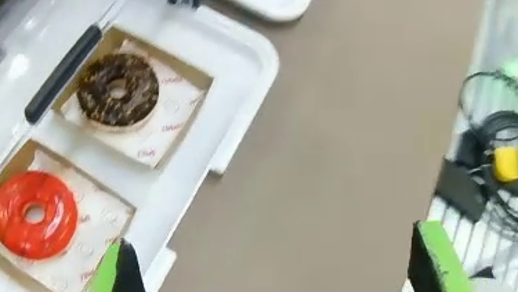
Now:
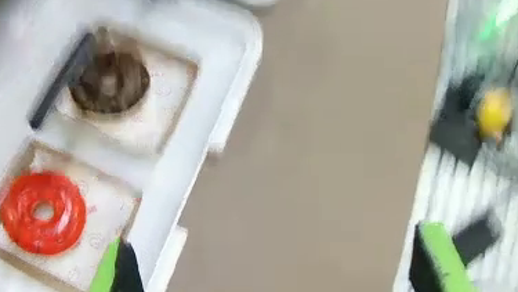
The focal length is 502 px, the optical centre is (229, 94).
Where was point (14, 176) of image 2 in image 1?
[9, 173]
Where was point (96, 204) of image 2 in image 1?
[88, 213]
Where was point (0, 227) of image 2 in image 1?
out of view
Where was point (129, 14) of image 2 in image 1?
[145, 21]
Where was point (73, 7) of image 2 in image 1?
[88, 7]
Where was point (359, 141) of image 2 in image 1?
[370, 174]
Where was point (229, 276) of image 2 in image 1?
out of view
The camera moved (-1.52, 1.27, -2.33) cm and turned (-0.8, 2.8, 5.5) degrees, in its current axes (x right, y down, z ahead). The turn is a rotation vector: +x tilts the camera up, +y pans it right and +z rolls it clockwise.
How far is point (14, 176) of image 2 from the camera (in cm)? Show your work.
Same point in image 1: (9, 173)
Lens distortion: too large to triangulate
Depth ≈ 50.7 cm
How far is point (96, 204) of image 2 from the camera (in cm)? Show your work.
Same point in image 1: (88, 213)
Lens distortion: too large to triangulate
Depth ≈ 51.8 cm
